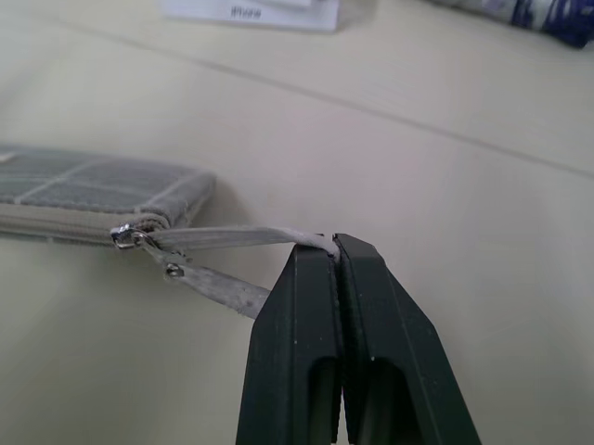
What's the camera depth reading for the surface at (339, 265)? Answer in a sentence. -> From the look of it, the surface at (339, 265) is 8.0 cm from the camera.
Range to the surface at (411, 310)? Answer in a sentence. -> Along the camera's viewing axis, the surface at (411, 310) is 6.6 cm out.
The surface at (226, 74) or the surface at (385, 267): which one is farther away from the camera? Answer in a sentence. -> Of the surface at (226, 74) and the surface at (385, 267), the one with the larger depth is the surface at (226, 74).
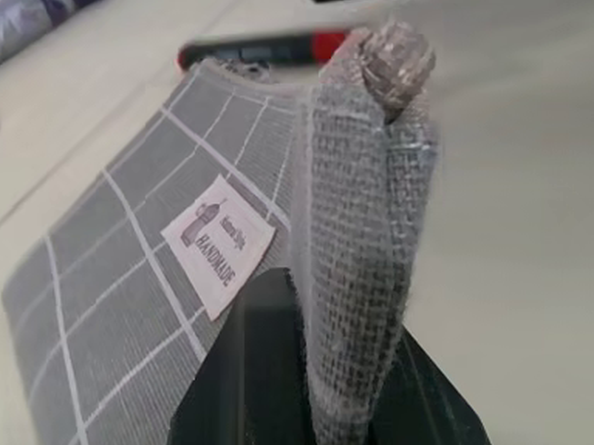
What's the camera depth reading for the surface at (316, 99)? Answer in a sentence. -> From the look of it, the surface at (316, 99) is 6.3 cm from the camera.
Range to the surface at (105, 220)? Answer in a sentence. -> Along the camera's viewing axis, the surface at (105, 220) is 20.0 cm out.
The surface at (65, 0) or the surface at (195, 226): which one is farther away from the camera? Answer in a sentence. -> Of the surface at (65, 0) and the surface at (195, 226), the one with the larger depth is the surface at (65, 0).
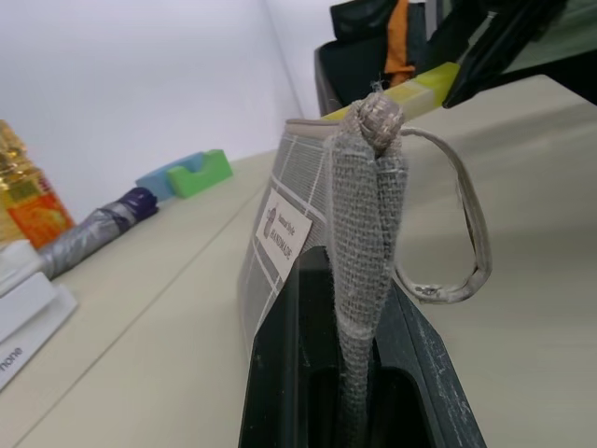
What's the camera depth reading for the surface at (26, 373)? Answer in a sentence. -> From the look of it, the surface at (26, 373) is 27.1 cm from the camera.
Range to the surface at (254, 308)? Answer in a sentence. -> Along the camera's viewing axis, the surface at (254, 308) is 16.7 cm out.
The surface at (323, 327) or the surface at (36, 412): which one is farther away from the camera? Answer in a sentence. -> Of the surface at (323, 327) and the surface at (36, 412), the one with the larger depth is the surface at (36, 412).
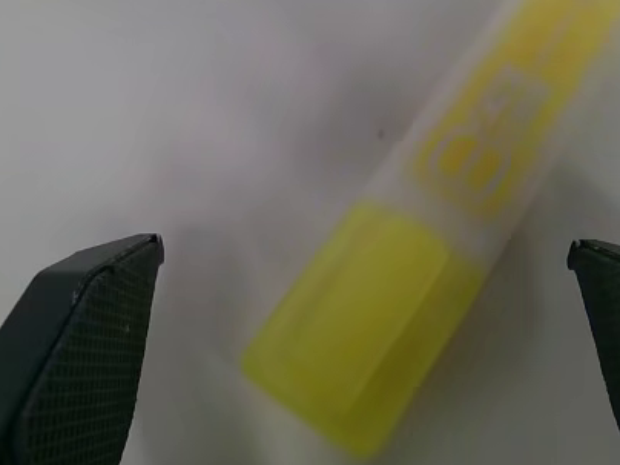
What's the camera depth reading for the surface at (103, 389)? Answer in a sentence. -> From the look of it, the surface at (103, 389) is 7.5 cm from the camera.
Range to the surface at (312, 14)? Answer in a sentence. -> Along the camera's viewing axis, the surface at (312, 14) is 12.7 cm out.
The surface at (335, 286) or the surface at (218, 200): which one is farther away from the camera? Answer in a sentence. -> Of the surface at (335, 286) and the surface at (218, 200), the one with the larger depth is the surface at (218, 200).
